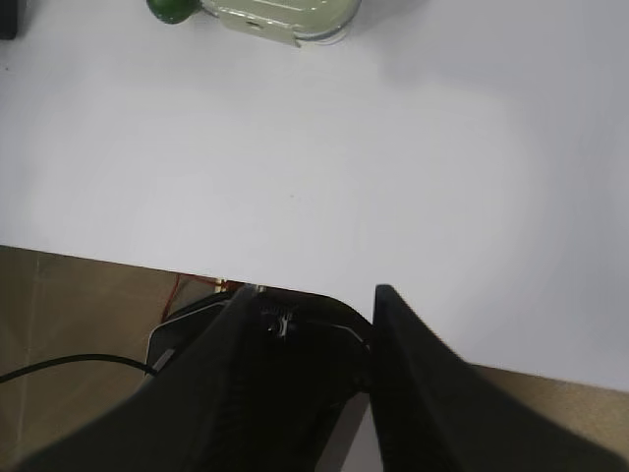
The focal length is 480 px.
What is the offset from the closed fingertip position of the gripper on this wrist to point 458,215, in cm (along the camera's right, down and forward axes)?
(8.6, -2.7, 16.9)

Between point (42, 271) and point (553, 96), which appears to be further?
point (42, 271)

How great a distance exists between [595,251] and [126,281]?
1071 mm

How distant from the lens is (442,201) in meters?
0.293

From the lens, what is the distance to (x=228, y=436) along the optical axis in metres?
0.082

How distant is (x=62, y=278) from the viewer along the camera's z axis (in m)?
1.186

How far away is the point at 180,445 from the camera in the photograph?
60 mm

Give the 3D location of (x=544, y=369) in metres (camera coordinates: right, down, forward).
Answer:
(0.129, 0.085, 0.275)

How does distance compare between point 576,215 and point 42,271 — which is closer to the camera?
point 576,215

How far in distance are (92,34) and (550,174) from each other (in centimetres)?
32.8

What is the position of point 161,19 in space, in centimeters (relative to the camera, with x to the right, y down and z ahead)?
(-9.9, -12.7, 31.0)

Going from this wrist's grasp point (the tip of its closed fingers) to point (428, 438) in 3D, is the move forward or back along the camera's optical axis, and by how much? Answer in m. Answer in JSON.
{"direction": "back", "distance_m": 0.053}

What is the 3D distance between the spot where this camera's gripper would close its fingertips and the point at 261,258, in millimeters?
201

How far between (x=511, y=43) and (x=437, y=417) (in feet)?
0.899

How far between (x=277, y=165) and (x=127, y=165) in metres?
0.113

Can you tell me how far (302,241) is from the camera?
31.2 cm

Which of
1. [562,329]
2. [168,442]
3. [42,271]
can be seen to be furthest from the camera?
[42,271]

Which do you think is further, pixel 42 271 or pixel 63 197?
pixel 42 271

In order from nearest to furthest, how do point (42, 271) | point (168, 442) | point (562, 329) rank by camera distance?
point (168, 442), point (562, 329), point (42, 271)

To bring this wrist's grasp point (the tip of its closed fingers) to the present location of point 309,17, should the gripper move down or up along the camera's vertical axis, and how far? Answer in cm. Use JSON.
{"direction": "up", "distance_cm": 13.3}

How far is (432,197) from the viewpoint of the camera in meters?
0.294

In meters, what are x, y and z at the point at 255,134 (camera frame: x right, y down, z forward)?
(-0.041, -0.056, 0.324)

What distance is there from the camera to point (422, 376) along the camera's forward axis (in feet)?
0.260

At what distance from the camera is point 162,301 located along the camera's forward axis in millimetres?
1116

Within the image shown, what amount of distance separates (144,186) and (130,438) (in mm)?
300

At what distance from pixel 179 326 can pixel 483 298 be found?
0.814 metres

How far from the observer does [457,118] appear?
0.960 feet
